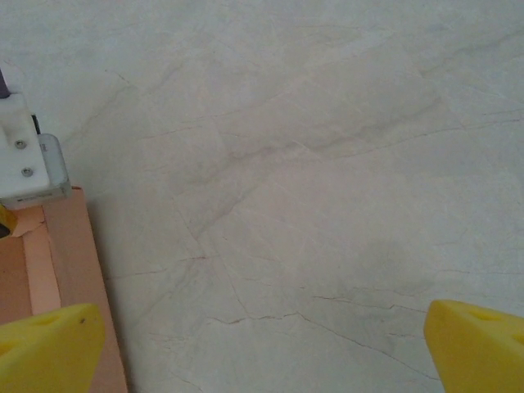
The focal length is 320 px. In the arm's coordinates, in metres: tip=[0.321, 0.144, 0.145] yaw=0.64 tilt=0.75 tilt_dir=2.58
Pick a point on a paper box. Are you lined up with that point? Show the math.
Paper box: pixel (78, 279)
Where the gripper would land if lowered vertically: (325, 292)
Gap right in the picture ≈ -0.183 m
Gap up in the picture ≈ 0.008 m
Picture right, in the arm's axes = (cos(yaw), sin(yaw)) = (cos(0.64), sin(0.64)) = (0.802, 0.597)
Picture up, in the arm's axes = (-sin(yaw), cos(yaw)) = (-0.597, 0.802)
Move = gap right · picture right + gap up · picture up = -0.183 · (0.802, 0.597) + 0.008 · (-0.597, 0.802) = (-0.152, -0.103) m
New position = tip + move = (0.321, 0.144) + (-0.152, -0.103) = (0.169, 0.041) m
Distance to move = √((-0.152)² + (-0.103)²) = 0.184 m
Lined up (within 0.02 m)? 0.184 ≥ 0.02, so no
